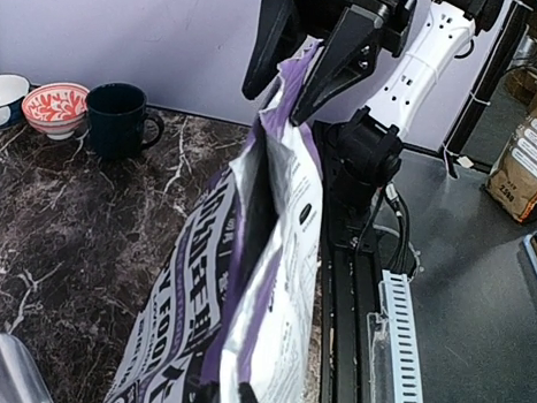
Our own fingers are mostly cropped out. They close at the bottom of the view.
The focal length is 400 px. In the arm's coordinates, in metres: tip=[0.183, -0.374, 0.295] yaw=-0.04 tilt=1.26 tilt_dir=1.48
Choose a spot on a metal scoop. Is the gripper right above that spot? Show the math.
Metal scoop: at (16, 397)
Where the gripper would land: below the picture
Gap right in the picture ≈ -0.140 m
Gap up in the picture ≈ 0.053 m
Picture right, in the arm's axes = (cos(yaw), sin(yaw)) = (cos(-0.04), sin(-0.04)) = (0.999, -0.040)
Picture up, in the arm's axes = (-sin(yaw), cos(yaw)) = (0.040, 0.999)
Move = gap right · picture right + gap up · picture up = -0.140 · (0.999, -0.040) + 0.053 · (0.040, 0.999) = (-0.138, 0.059) m
New position = tip + move = (0.183, -0.374) + (-0.138, 0.059) = (0.045, -0.315) m
Distance to move = √((-0.138)² + 0.059²) = 0.150 m
Lined up (within 0.02 m)? 0.150 ≥ 0.02, so no
